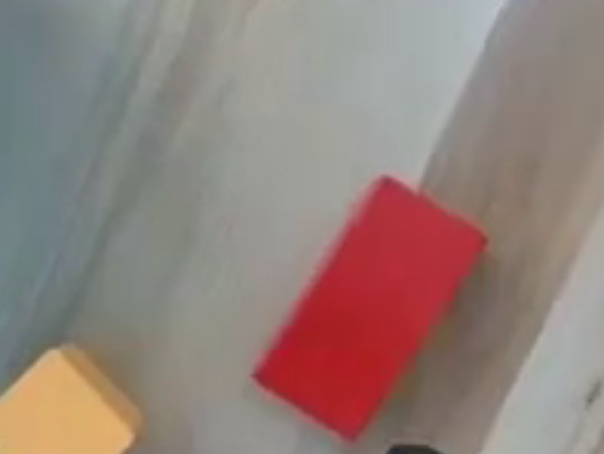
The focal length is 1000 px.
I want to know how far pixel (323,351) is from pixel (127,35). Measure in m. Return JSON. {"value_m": 0.096}
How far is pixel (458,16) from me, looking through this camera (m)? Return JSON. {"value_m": 0.267}
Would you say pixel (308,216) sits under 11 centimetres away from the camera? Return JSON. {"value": false}
